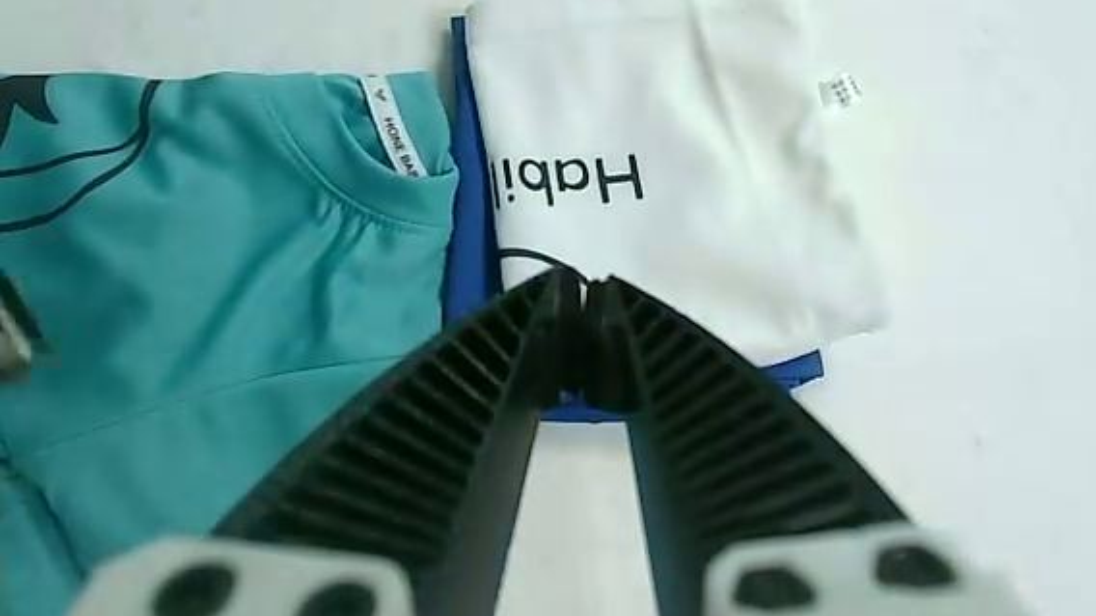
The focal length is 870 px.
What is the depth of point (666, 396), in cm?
10.7
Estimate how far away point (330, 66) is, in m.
0.36
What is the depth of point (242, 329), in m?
0.29
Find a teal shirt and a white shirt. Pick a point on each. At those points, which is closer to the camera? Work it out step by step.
Teal shirt: pixel (195, 280), depth ≈ 29.4 cm
White shirt: pixel (657, 165), depth ≈ 34.0 cm
Depths: 29.4 < 34.0
Answer: teal shirt
